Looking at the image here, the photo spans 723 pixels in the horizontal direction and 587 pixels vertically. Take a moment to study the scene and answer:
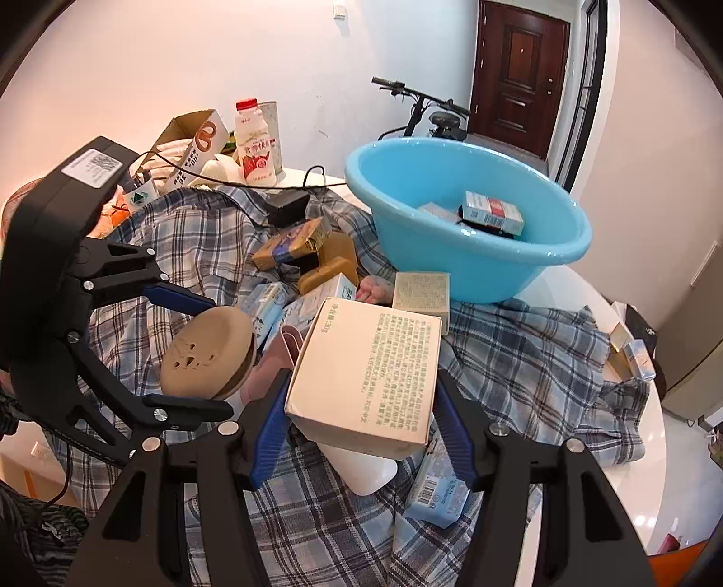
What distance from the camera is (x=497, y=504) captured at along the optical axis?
0.150 feet

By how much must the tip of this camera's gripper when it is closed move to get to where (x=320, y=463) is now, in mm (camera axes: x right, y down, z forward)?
(-33, 93, 66)

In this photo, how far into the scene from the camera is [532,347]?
24.1cm

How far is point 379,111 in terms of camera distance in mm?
1415

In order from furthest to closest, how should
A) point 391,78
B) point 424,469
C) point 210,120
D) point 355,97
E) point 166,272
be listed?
point 391,78 > point 355,97 > point 210,120 > point 166,272 > point 424,469

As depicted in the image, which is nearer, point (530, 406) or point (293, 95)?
point (530, 406)

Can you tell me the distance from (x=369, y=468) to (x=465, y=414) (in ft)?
0.374

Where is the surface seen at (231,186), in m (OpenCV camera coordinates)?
(-0.200, -0.181, 0.369)

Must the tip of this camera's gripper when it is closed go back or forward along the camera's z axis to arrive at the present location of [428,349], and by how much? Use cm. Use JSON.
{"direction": "back", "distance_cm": 1.8}

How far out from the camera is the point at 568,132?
71.28 inches

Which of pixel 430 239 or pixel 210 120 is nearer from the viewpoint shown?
pixel 430 239

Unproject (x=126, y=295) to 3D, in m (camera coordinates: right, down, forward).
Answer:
(-0.153, -0.005, 0.134)

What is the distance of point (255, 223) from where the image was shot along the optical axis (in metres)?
0.395

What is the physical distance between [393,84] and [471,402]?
1.339m

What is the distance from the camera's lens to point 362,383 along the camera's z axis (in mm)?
102

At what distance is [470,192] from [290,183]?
1.140ft

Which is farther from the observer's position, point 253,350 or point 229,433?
point 253,350

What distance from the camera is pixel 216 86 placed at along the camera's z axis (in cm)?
61.2

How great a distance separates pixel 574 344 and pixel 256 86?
1.158m

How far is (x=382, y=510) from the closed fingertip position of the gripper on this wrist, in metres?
0.128

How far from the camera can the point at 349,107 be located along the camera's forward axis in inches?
46.90

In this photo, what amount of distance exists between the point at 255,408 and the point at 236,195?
37.2 cm

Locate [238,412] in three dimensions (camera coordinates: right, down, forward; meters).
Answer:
(-0.102, 0.092, 0.205)

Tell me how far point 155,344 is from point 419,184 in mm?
423

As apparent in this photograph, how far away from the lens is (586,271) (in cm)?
118.5

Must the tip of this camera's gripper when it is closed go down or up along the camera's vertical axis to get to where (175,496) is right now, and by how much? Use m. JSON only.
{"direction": "down", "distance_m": 0.022}

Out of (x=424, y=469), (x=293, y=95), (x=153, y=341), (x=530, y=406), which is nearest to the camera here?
(x=424, y=469)
